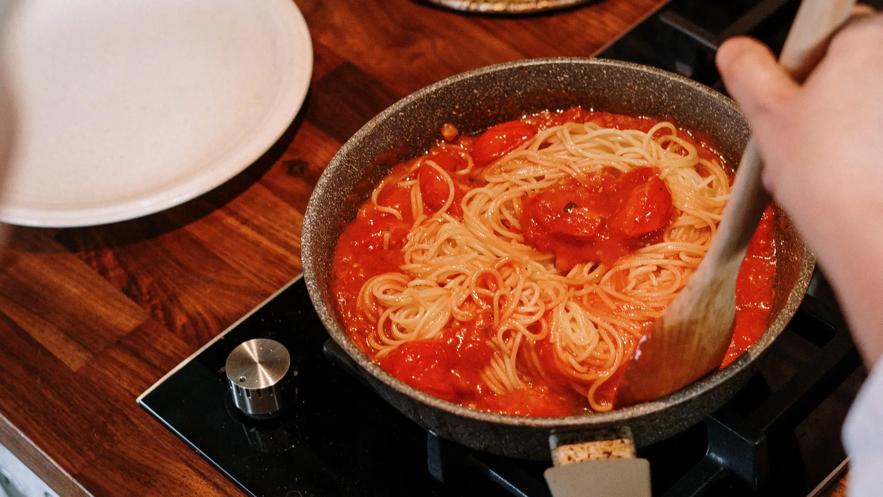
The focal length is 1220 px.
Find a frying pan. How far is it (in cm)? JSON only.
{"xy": [509, 104], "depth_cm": 75.6}
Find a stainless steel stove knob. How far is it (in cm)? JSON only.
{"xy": [260, 376], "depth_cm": 65.3}
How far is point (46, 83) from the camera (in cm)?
83.2
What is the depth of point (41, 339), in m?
0.710
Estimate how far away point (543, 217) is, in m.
0.686
